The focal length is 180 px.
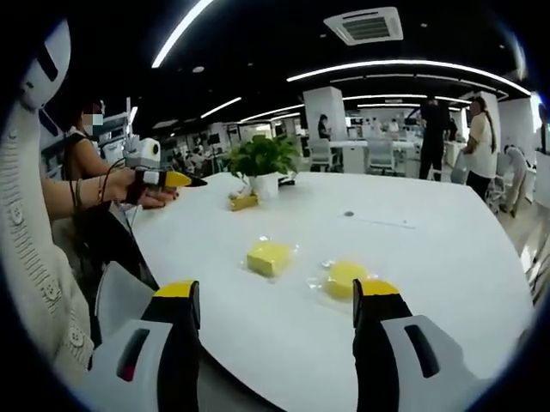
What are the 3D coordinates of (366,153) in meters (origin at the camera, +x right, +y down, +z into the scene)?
(1.624, -0.896, 2.896)

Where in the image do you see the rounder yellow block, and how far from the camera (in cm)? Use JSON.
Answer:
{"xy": [344, 277], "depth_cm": 31.4}

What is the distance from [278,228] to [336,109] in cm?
520.8

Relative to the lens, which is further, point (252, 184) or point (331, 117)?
point (331, 117)

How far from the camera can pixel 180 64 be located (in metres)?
2.180

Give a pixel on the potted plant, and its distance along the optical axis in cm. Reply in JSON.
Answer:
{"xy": [262, 163], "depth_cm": 80.4}

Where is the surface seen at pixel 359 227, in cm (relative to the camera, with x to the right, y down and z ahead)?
(26.5, 7.7, 53.1)

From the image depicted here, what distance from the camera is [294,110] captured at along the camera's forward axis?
518.5 cm

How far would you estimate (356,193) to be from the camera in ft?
2.616

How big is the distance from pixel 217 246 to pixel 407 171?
3150mm

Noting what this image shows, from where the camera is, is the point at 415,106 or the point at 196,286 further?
the point at 415,106

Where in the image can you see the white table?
[430, 249]

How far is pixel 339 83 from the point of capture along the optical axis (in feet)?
14.667

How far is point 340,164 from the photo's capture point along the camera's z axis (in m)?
3.320

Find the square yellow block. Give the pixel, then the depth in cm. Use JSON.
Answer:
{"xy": [269, 257], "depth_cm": 41.1}

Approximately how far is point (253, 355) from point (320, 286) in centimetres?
20.0

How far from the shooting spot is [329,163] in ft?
10.550

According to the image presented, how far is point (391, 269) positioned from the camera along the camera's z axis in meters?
0.334

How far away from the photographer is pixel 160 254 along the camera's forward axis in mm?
541

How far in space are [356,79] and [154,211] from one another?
5669 millimetres

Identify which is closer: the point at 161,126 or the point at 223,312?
the point at 223,312
